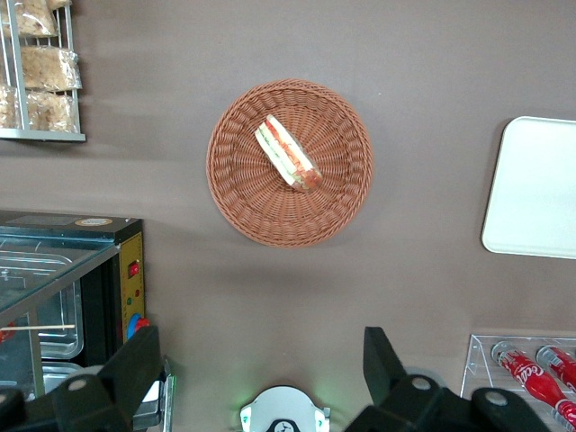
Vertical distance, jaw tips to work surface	0.53 meters
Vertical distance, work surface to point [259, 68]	0.00 meters
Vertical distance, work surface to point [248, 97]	0.05 meters
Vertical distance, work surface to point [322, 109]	0.03 meters
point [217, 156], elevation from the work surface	0.04 meters
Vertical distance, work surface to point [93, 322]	0.13 meters
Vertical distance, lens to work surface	0.67 meters
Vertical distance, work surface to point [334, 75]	0.00 meters
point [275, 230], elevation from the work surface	0.03 meters
